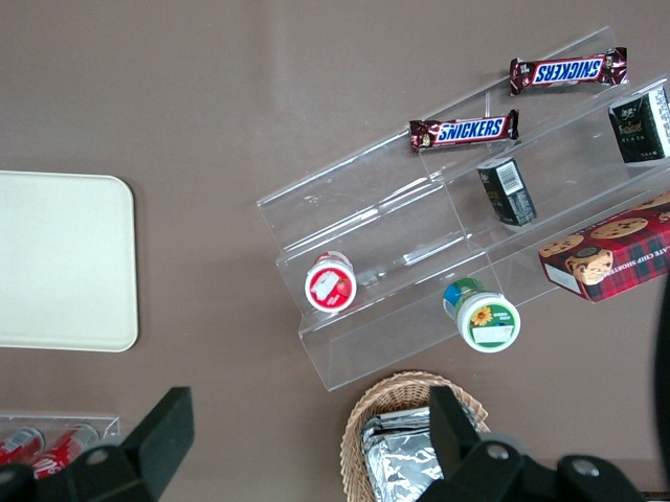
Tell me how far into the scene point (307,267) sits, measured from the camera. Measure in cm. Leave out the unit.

55.5

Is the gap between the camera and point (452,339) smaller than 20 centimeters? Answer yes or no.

No

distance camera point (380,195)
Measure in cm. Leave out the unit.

55.5

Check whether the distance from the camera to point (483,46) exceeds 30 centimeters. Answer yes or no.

Yes

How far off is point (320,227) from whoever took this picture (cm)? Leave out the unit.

56.3

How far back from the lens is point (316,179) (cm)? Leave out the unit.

55.2

